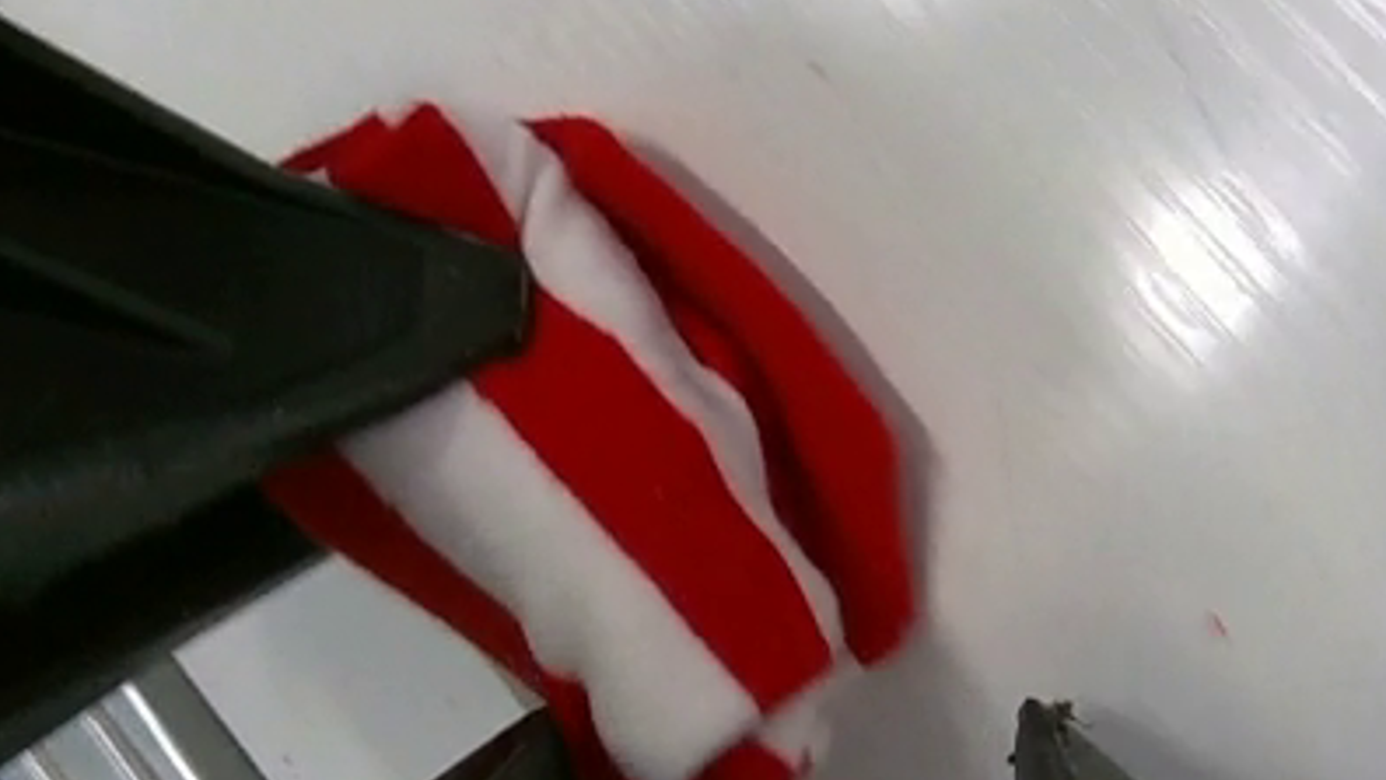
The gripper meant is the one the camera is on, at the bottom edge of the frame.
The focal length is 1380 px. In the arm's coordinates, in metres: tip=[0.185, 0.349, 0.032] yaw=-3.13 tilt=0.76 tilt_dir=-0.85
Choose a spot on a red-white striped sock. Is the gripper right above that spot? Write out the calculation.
Red-white striped sock: pixel (649, 508)
Spot straight below the gripper: (794, 744)
Gap right in the image ~ -0.009 m
Gap up in the image ~ 0.028 m
Image right, in the arm's axes = (cos(yaw), sin(yaw)) = (cos(-3.13), sin(-3.13)) = (-1.000, -0.012)
Image up, in the arm's axes = (-sin(yaw), cos(yaw)) = (0.012, -1.000)
Move = gap right * image right + gap up * image up = -0.009 * (-1.000, -0.012) + 0.028 * (0.012, -1.000) = (0.009, -0.028) m
Target = tip + move = (0.185, 0.349) + (0.009, -0.028) = (0.194, 0.321) m
Distance to move = sqrt(0.009**2 + (-0.028)**2) = 0.029 m
Lined up (within 0.02 m)? 0.029 >= 0.02, so no
